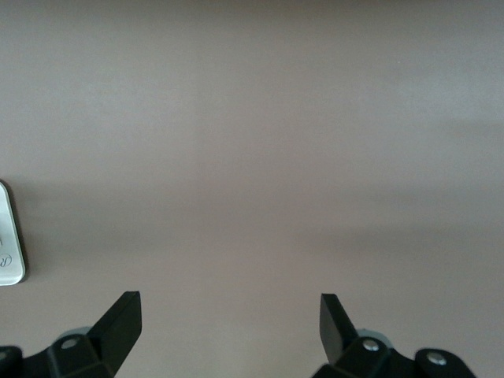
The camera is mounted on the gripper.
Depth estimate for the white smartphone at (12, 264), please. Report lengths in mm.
610

